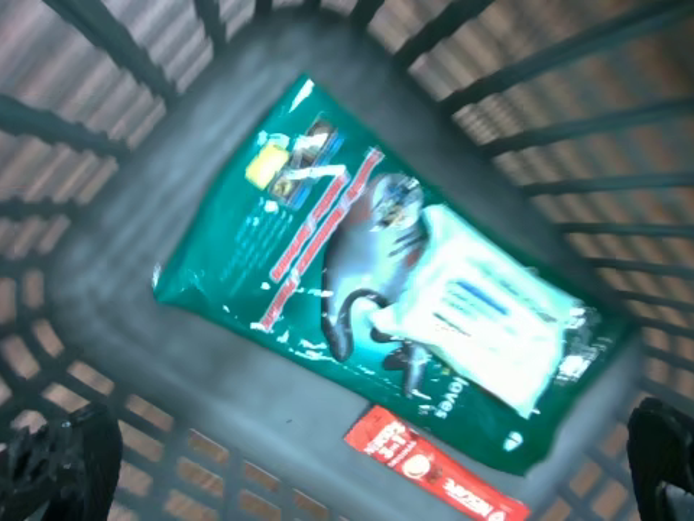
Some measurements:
State how much farther from the camera the surface at 477,378 is than the surface at 636,220.
~58 mm
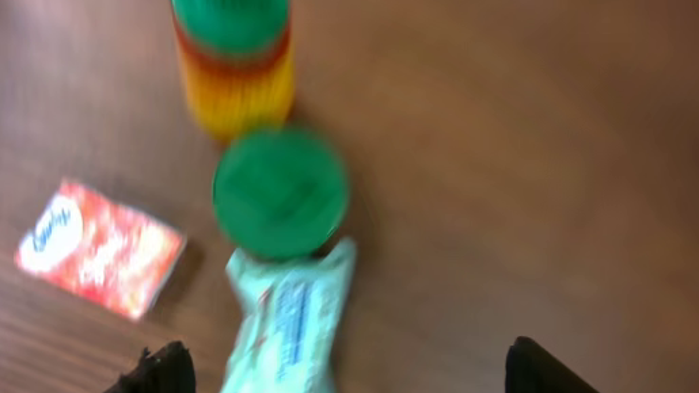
State how much farther from the camera the surface at 109,57 is than the surface at 281,133.
~68 mm
